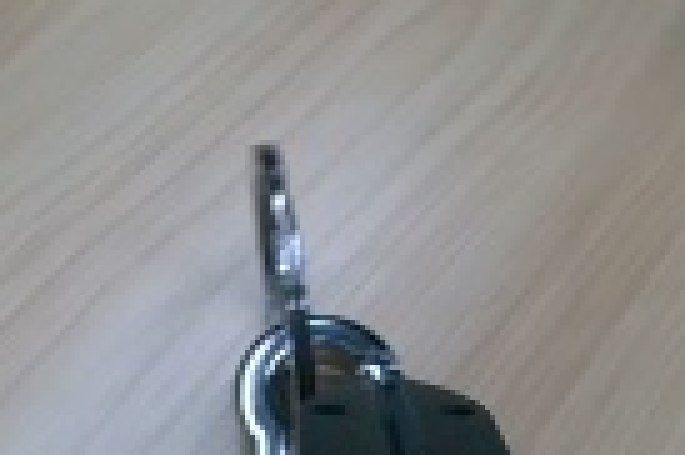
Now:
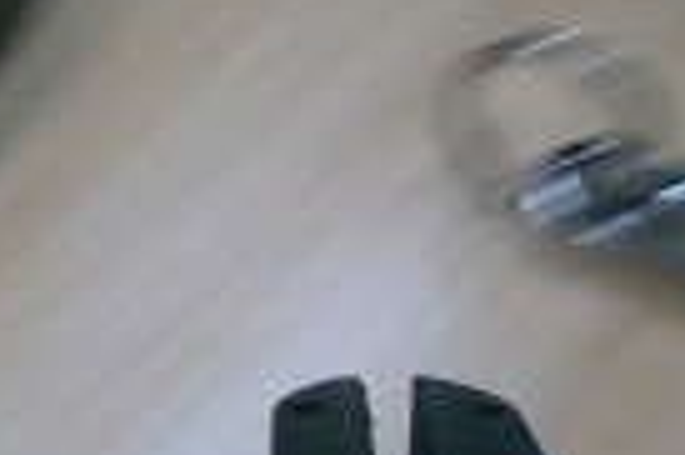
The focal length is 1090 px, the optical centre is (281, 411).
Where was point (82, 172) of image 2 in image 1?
[36, 18]
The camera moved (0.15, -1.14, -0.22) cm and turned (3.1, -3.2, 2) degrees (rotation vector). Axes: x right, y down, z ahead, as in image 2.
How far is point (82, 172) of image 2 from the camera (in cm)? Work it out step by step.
Same point in image 1: (36, 18)
Lens distortion: small
Without the rotation = (36, 18) rotated by (-3.1, 3.2, -2) degrees = (91, 95)
Shift in y = 95 - 172 = -77 px
Pixels from centre = 95 - 411 = -316 px
Depth = (focal length * move down - pixels from centre * move ahead) / shift = (1090 * (-1.14) - (-316) * (-0.22)) / (-77) = (-1242.6 - 69.52) / (-77) = -1312.12 / (-77) = 17.0 cm
